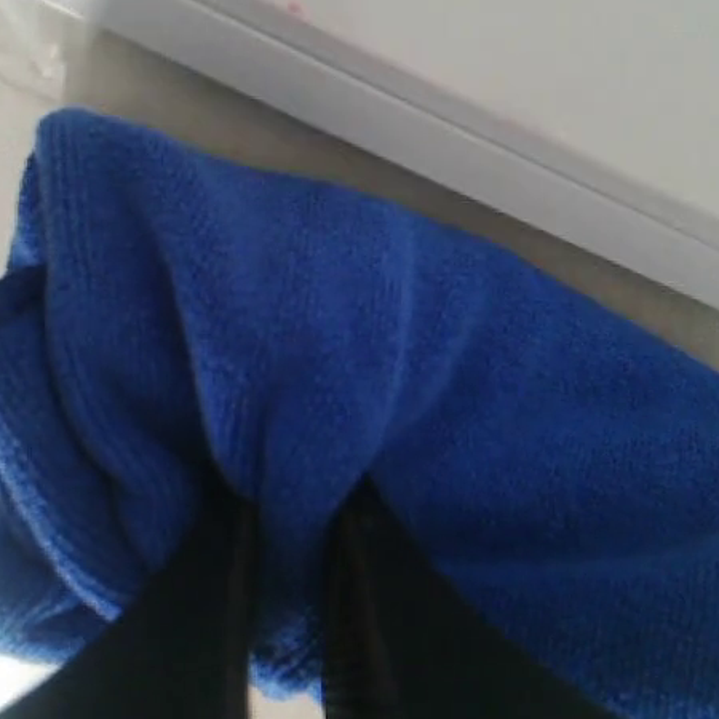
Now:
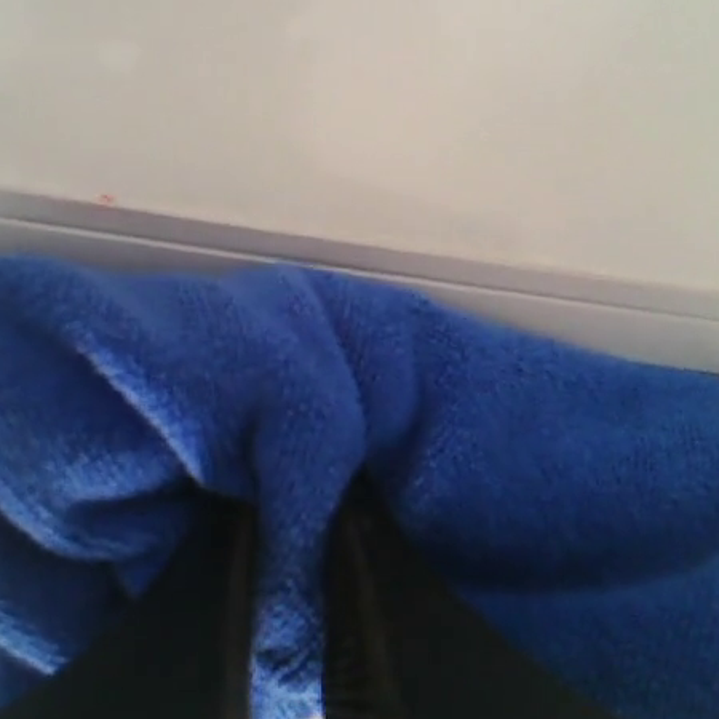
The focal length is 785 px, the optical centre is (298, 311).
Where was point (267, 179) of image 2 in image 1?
[445, 31]
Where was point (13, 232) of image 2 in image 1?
[192, 14]
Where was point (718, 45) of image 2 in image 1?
out of view
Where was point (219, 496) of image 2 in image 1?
on the gripper
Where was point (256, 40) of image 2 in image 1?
out of view
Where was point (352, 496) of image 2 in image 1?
on the gripper
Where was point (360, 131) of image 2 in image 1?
[548, 9]
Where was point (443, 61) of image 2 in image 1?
out of view
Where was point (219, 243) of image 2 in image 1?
[379, 82]
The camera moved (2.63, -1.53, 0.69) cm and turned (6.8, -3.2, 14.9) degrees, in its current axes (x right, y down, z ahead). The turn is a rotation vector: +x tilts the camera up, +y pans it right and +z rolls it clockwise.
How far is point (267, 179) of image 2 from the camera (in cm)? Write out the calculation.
Match in image 1: (445, 31)
Lens distortion: small
With the camera's turn undone = (445, 31) rotated by (-6.8, 3.2, -14.9) degrees = (421, 96)
Shift in x = 421 - 267 = 154 px
Pixels from centre = 421 - 298 = 123 px
Depth = (focal length × move right - pixels from centre × move ahead) / shift = (785 × 2.63 - 123 × 0.69) / 154 = (2064.55 - 84.87) / 154 = 1979.68 / 154 = 12.9 cm
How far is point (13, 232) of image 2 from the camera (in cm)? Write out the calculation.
Match in image 1: (192, 14)
Lens distortion: small
With the camera's turn undone = (192, 14) rotated by (-6.8, 3.2, -14.9) degrees = (181, 147)
Shift in x = 181 - 13 = 168 px
Pixels from centre = 181 - 298 = -117 px
Depth = (focal length × move right - pixels from centre × move ahead) / shift = (785 × 2.63 - (-117) × 0.69) / 168 = (2064.55 - (-80.73)) / 168 = 2145.28 / 168 = 12.8 cm
